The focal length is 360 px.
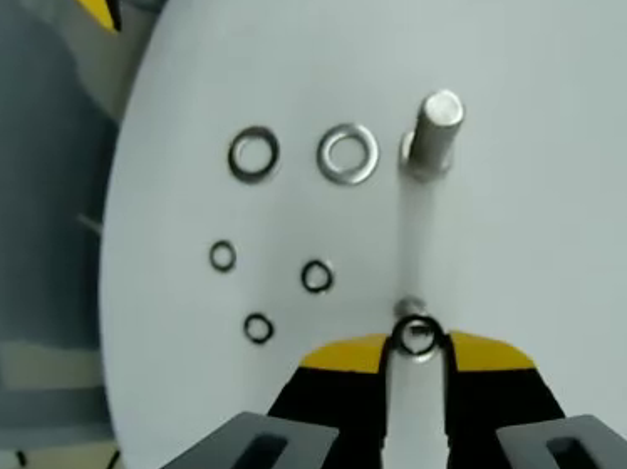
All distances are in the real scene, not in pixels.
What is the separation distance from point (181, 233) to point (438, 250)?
0.153 m

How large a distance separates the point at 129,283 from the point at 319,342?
132 mm

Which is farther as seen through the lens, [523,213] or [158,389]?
[158,389]

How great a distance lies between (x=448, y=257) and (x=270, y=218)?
0.331 ft

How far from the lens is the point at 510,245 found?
0.175 meters

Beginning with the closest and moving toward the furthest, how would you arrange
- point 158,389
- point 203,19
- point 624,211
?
1. point 624,211
2. point 158,389
3. point 203,19

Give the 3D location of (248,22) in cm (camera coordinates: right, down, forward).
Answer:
(-5.5, -14.7, 22.1)

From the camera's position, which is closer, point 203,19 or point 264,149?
point 264,149

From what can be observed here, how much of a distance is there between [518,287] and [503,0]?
20.3 cm

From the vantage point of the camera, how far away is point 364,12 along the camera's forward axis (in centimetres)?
20.6

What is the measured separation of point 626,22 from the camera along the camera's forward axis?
0.165 meters

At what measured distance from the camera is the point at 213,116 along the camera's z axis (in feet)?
0.713

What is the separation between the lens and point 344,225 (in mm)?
195

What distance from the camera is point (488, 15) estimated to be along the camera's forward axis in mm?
189

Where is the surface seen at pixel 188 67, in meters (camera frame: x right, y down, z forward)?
(-0.097, -0.113, 0.226)

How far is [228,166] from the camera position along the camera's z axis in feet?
0.693

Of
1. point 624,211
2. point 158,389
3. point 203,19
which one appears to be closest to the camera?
point 624,211

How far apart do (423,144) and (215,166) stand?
0.127m

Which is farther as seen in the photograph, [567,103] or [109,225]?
[109,225]

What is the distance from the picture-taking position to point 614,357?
6.08 inches

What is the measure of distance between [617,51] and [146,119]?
0.358 m

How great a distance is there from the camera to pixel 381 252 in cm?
18.9

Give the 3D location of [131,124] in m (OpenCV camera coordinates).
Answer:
(-0.139, -0.072, 0.231)
